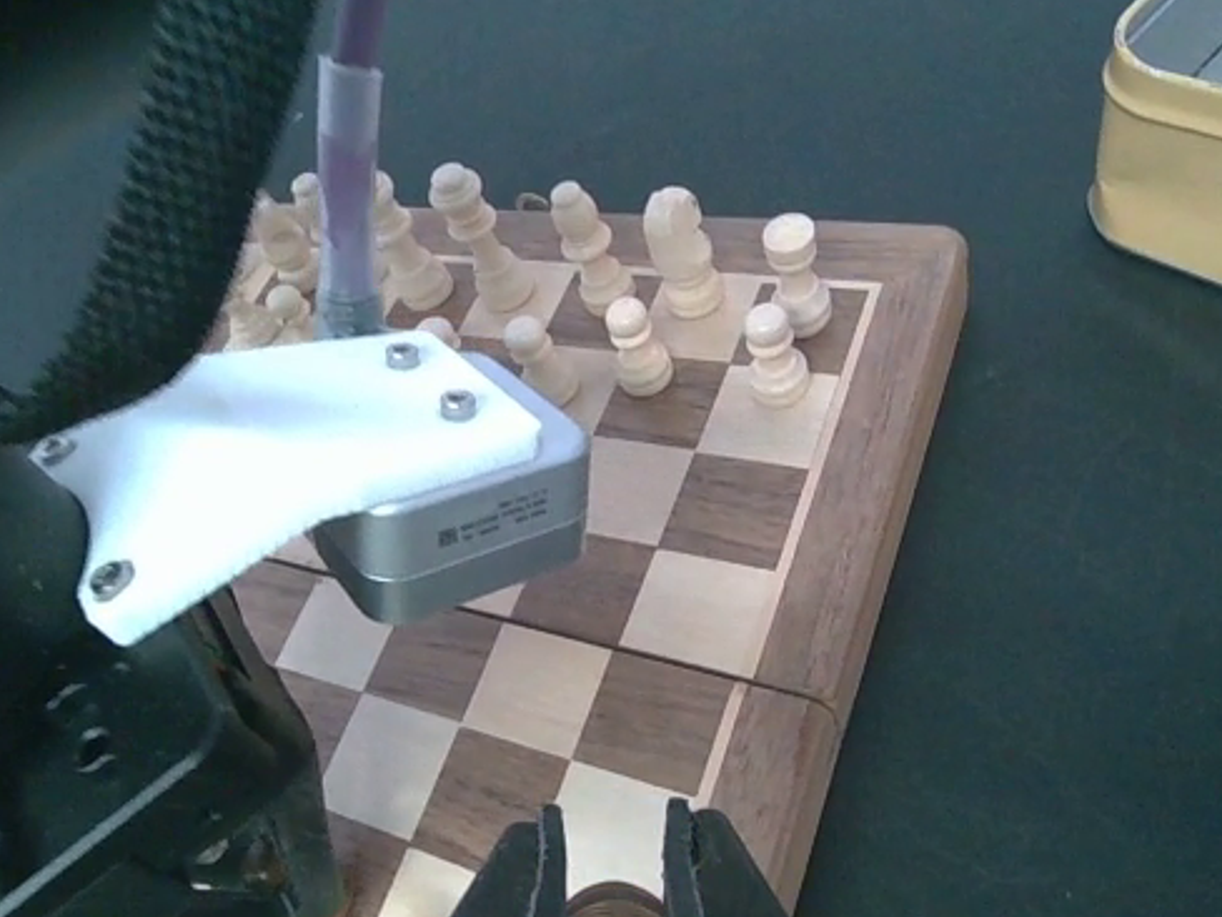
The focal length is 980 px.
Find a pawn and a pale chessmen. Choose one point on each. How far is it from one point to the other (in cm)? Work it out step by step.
Pawn: at (780, 372), depth ≈ 24.9 cm
Pale chessmen: at (802, 296), depth ≈ 25.8 cm
Difference in the image plane ≈ 2.3 cm
Depth difference = 25.8 − 24.9 = 0.9 cm
Straight-line distance = √(difference in the image plane² + depth difference²) = √(2.3² + 0.9²) = 2.5 cm
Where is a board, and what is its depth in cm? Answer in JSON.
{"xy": [684, 665], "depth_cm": 22.7}
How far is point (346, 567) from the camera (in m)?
0.15
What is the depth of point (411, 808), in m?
0.23
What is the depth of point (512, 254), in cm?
30.0
